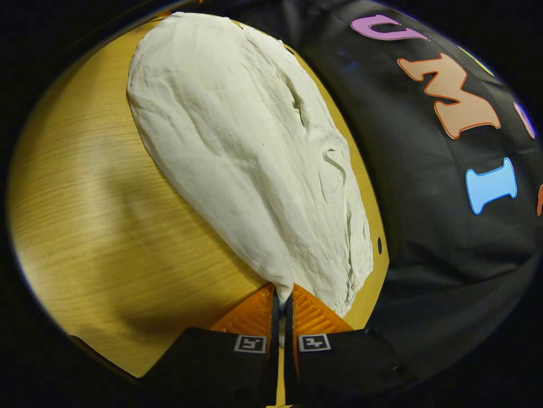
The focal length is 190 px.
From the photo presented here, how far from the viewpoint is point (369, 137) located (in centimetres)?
48.8

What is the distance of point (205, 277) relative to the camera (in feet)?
0.341

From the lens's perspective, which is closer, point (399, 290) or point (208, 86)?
point (208, 86)

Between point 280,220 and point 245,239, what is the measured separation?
35 millimetres

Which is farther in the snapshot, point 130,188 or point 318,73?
point 318,73

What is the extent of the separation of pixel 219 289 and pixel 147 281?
1.95 inches

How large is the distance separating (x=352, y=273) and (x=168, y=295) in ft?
0.746

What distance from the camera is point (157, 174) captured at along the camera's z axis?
99 mm

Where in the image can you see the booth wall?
[443,243]

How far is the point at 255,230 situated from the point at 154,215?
7.0 cm

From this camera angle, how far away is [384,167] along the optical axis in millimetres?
485

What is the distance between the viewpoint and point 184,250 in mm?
101

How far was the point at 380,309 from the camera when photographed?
525mm

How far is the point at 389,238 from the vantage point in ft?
1.725

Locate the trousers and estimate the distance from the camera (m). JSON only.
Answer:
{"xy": [246, 153], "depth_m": 0.134}

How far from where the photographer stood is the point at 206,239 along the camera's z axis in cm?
11.3

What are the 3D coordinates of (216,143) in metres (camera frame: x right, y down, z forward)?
(-0.041, -0.051, 0.123)

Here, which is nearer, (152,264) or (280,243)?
(152,264)

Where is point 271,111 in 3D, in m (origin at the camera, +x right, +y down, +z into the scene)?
(-0.001, -0.120, 0.185)
